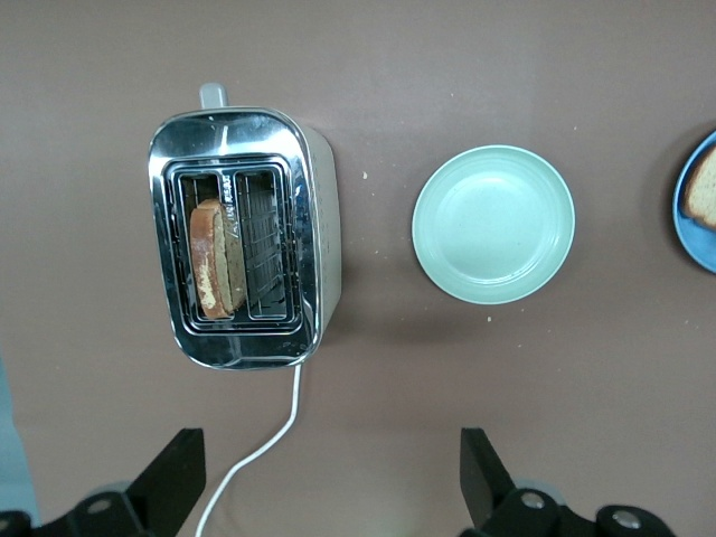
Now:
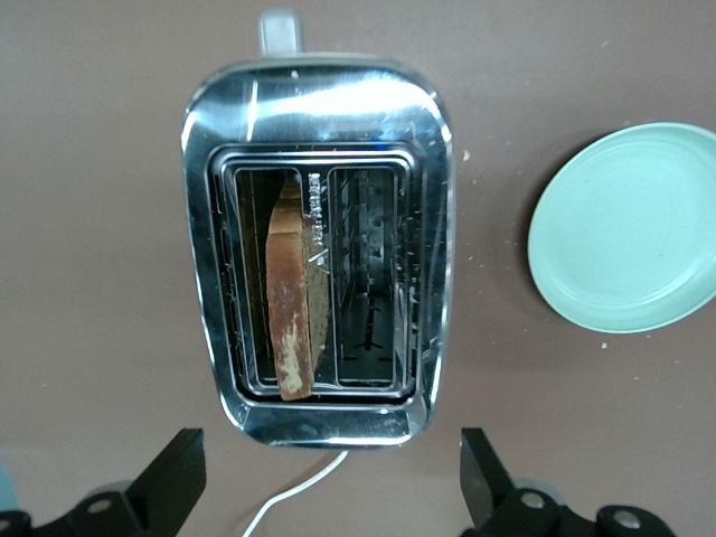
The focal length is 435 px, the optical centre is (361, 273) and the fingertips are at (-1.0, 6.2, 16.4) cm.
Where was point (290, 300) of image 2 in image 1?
[203, 244]
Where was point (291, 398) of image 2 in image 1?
[210, 314]
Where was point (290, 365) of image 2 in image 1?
[205, 286]
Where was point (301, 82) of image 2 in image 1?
[215, 122]
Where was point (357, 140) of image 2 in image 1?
[249, 154]
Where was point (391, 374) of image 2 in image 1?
[285, 309]
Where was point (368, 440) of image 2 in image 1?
[274, 358]
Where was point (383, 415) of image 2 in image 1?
[281, 339]
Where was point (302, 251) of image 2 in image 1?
[214, 217]
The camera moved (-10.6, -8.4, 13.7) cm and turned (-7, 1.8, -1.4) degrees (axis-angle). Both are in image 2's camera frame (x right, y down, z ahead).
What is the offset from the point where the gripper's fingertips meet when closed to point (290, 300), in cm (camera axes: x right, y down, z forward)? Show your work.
Same point in image 1: (203, 244)
Lens distortion: small
With the camera's turn undone = (203, 244) rotated by (7, -1.8, 1.4) degrees = (186, 185)
Parallax in y = 185 − 300 = -115 px
Pixels from centre = 185 − 273 = -88 px
Depth = (focal length × move down − pixels from centre × move ahead) / parallax = (435 × (-8.4) − (-88) × 13.7) / (-115) = (-3654 − (-1205.6)) / (-115) = -2448.4 / (-115) = 21.3 cm
Right of the camera = (x − centre x) × depth / focal length = (290 − 361) × 21.3 / 435 = -3.5 cm
Down from the camera = (y − centre y) × depth / focal length = (300 − 273) × 21.3 / 435 = 1.3 cm
From the fingertips = (right, down, depth) − fingertips = (-3.5, 1.3, 21.3) − (-1.0, 6.2, 16.4) = (-2.5, -4.9, 4.9) cm
If I closed now, would that point be between the fingertips? no
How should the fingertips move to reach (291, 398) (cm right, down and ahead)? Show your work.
Same point in image 1: (210, 314)
Lens distortion: small
With the camera's turn undone = (210, 314) rotated by (7, -1.8, 1.4) degrees = (195, 257)
Parallax in y = 257 − 398 = -141 px
Pixels from centre = 257 − 273 = -16 px
Depth = (focal length × move down − pixels from centre × move ahead) / parallax = (435 × (-8.4) − (-16) × 13.7) / (-141) = (-3654 − (-219.2)) / (-141) = -3434.8 / (-141) = 24.4 cm
Right of the camera = (x − centre x) × depth / focal length = (291 − 361) × 24.4 / 435 = -3.9 cm
Down from the camera = (y − centre y) × depth / focal length = (398 − 273) × 24.4 / 435 = 7.0 cm
From the fingertips = (right, down, depth) − fingertips = (-3.9, 7.0, 24.4) − (-1.0, 6.2, 16.4) = (-2.9, 0.8, 8.0) cm
If I closed now, would that point be between the fingertips? no
